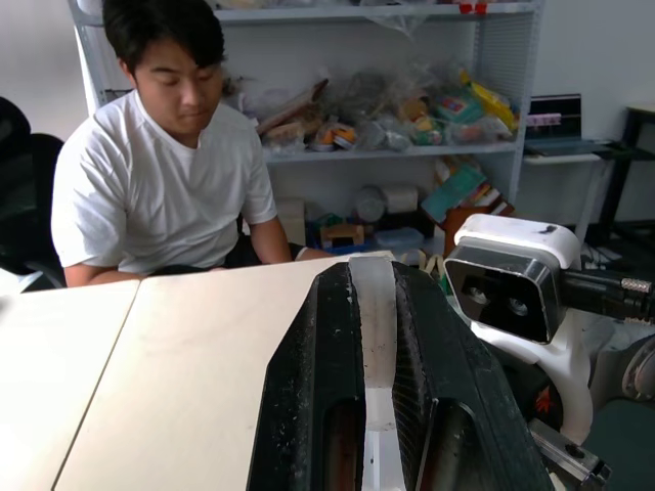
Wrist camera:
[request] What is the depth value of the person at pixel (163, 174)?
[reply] 0.836 m.
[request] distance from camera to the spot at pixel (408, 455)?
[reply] 0.066 m.
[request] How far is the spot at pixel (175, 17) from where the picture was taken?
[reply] 0.663 m.
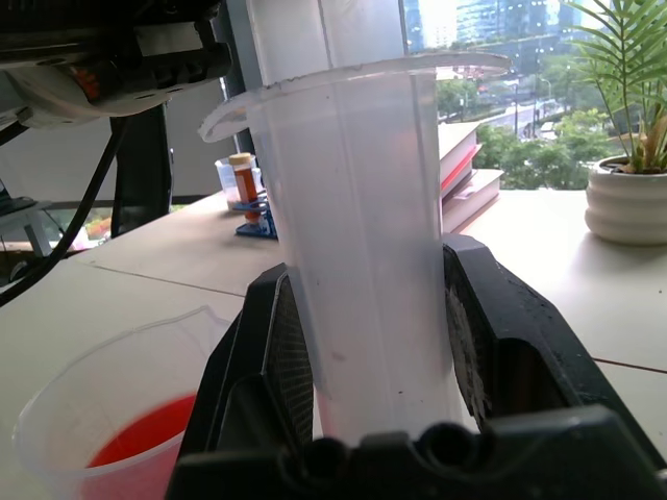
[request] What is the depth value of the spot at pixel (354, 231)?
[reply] 0.078 m.
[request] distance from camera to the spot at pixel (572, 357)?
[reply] 0.061 m.
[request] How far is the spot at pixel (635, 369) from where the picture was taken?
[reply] 0.257 m.
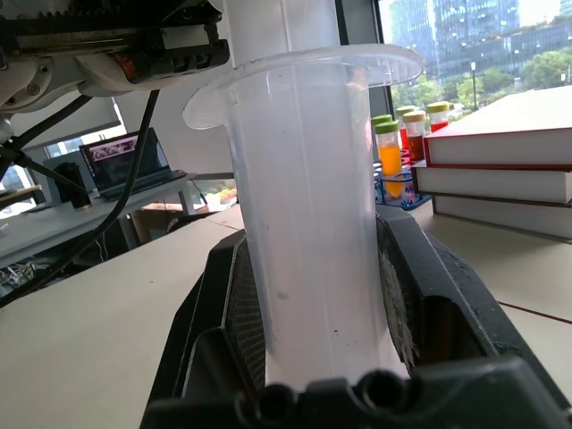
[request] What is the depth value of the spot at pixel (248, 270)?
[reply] 0.087 m.
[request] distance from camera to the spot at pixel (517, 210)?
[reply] 0.358 m.
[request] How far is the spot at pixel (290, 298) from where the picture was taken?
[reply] 0.082 m.
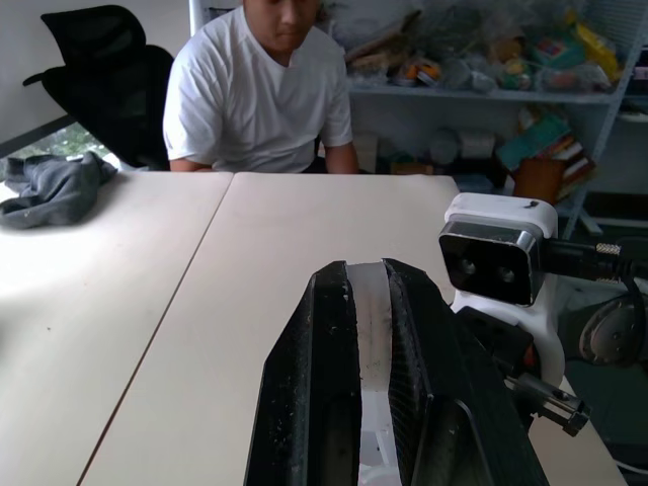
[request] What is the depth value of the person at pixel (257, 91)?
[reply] 0.921 m.
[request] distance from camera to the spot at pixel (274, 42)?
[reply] 0.868 m.
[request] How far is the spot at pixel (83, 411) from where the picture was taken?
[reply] 0.316 m.
